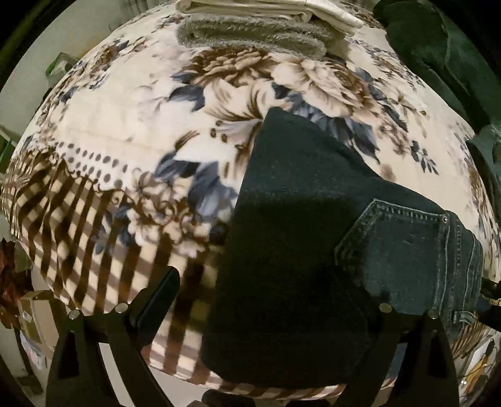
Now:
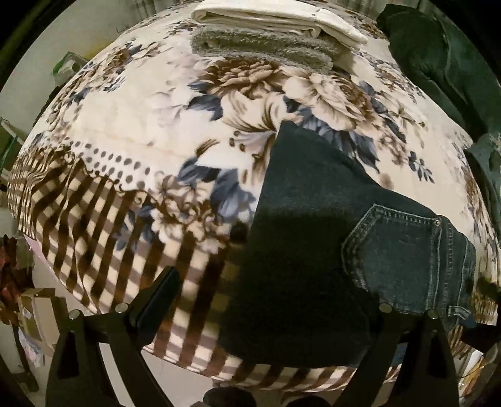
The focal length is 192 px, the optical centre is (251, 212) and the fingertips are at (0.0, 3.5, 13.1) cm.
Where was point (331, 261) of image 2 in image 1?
[326, 259]
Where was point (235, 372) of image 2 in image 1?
[221, 382]
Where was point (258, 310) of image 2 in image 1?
[244, 312]
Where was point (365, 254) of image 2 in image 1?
[364, 254]
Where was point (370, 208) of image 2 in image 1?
[370, 204]
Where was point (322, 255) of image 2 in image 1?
[316, 252]
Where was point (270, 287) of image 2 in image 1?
[256, 286]
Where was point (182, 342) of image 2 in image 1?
[164, 350]
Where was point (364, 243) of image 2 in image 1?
[363, 243]
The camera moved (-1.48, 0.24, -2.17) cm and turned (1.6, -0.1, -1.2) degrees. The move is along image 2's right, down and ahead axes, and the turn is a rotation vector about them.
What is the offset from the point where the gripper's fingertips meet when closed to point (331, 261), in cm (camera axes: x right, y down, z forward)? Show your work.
Match in image 1: (326, 259)
Lens distortion: small
With the camera's turn undone = (326, 259) rotated by (-1.6, 0.1, 1.2) degrees = (326, 266)
Shift in x = 326 - 331 = -5 px, too small to triangulate
Depth by eye ≈ 15.8 cm
Right of the camera ≈ 7.2 cm
Down from the camera ≈ 4.5 cm
Offset = (right, down, depth) - fingertips = (7.2, 4.5, 15.8) - (0.0, 3.5, 13.1) = (7.2, 1.0, 2.7) cm
Would closing now pinch that exact spot? no
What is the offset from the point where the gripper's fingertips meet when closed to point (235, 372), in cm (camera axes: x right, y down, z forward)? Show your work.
Match in image 1: (221, 382)
Lens distortion: too large to triangulate
Depth by eye ≈ 13.6 cm
Right of the camera ≈ -1.6 cm
Down from the camera ≈ 15.3 cm
Offset = (right, down, depth) - fingertips = (-1.6, 15.3, 13.6) - (0.0, 3.5, 13.1) = (-1.6, 11.8, 0.5) cm
Would closing now pinch that exact spot? no
